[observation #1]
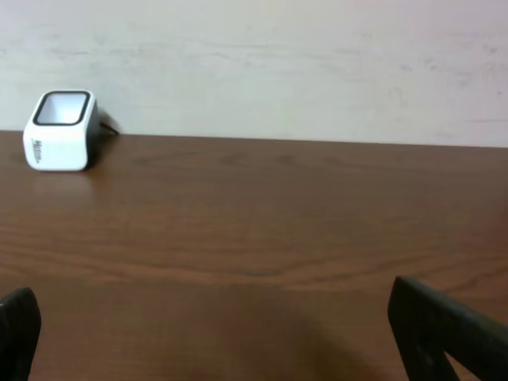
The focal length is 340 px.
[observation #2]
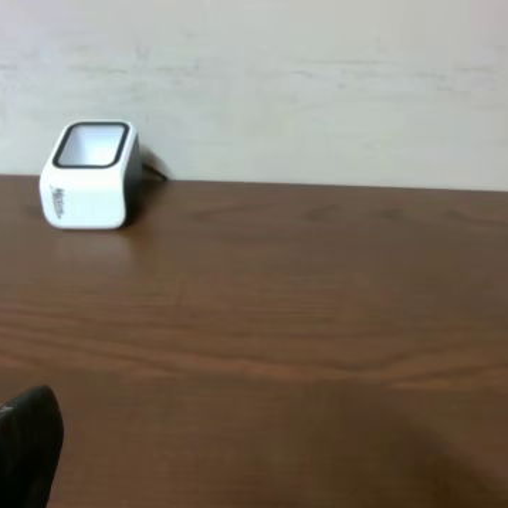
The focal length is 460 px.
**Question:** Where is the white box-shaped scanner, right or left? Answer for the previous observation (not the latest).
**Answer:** Left.

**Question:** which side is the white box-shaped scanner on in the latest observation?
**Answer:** Left.

